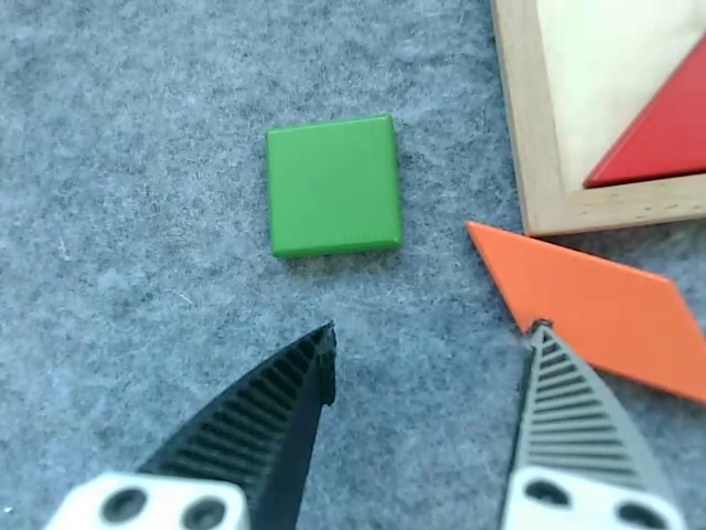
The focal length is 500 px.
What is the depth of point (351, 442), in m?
0.131
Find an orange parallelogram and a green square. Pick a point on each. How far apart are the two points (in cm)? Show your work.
Orange parallelogram: at (601, 304), depth: about 11.7 cm
Green square: at (333, 186), depth: about 12.9 cm
Offset in the image plane: about 7.0 cm
Depth offset = 12.9 - 11.7 = 1.2 cm
Total distance = sqrt(offset in the image plane^2 + depth offset^2) = sqrt(7.0^2 + 1.2^2) = 7.1 cm
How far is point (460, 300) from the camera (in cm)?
13.1
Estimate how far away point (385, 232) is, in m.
0.125
